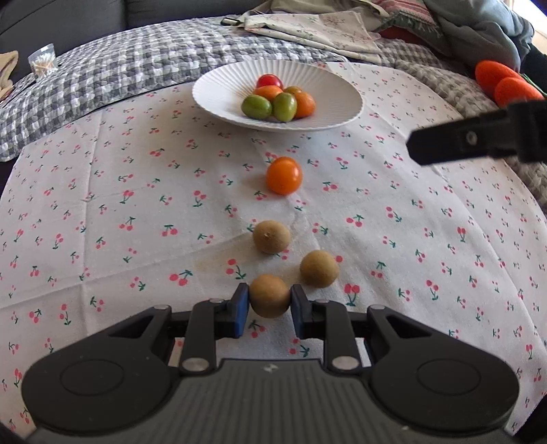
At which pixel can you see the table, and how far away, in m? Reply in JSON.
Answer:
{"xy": [103, 205], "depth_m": 0.215}

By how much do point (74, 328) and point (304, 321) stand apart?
0.180m

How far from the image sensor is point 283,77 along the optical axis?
336 mm

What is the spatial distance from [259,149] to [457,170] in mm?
272

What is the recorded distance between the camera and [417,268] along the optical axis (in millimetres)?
192

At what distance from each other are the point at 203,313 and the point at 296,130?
18.7cm

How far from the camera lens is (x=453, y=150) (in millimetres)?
84

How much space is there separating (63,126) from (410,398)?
20.08 inches

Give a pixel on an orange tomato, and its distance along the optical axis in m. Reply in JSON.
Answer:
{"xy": [284, 175], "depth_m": 0.217}

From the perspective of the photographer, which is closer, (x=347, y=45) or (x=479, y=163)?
(x=479, y=163)

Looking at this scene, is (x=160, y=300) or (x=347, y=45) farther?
(x=347, y=45)

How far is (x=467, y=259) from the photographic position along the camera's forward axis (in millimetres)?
200

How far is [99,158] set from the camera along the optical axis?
0.253 metres

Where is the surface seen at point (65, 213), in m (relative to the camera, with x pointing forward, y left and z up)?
(0.205, 0.217, 0.017)

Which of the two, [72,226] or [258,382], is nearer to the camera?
[258,382]

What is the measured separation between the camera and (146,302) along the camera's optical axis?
0.167 metres

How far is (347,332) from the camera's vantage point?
0.076 m

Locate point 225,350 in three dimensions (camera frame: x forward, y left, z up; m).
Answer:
(0.154, 0.030, -0.080)

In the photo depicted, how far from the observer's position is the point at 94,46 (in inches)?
17.64

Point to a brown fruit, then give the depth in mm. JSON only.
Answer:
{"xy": [269, 295], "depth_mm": 137}

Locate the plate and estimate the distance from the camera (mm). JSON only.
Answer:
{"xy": [219, 99], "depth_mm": 283}
